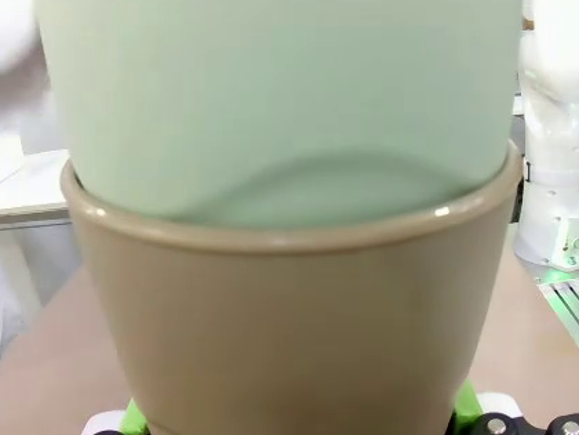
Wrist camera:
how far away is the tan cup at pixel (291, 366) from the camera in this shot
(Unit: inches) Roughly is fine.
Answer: Approximately 3 inches
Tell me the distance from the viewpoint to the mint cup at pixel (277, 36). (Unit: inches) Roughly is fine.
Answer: Approximately 2 inches
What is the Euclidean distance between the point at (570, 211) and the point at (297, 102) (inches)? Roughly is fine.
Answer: Approximately 34 inches
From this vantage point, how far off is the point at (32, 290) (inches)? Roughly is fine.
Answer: Approximately 78 inches
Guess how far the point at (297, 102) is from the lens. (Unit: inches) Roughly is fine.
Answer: Approximately 2 inches
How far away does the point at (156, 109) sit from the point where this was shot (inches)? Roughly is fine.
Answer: Approximately 2 inches
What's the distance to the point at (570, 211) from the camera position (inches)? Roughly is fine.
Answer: Approximately 31 inches
